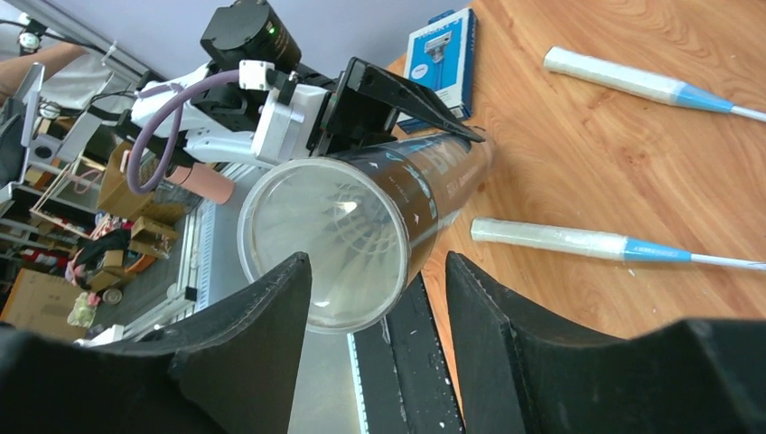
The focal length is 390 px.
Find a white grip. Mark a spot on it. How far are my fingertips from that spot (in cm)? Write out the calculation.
Where the fingertips would meet: at (363, 262), depth: about 14.9 cm
White grip: at (589, 243), depth: about 37.6 cm
Forward = object depth - fingertip depth = 37.6 - 14.9 = 22.7 cm
Right of the fingertips: about 21.1 cm
Down from the fingertips: about 1.0 cm
Distance = sqrt(forward^2 + right^2 + down^2) = sqrt(22.7^2 + 21.1^2 + 1.0^2) = 31.0 cm
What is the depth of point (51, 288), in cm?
316.8
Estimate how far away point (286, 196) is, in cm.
16.1
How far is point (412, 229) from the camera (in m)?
0.158
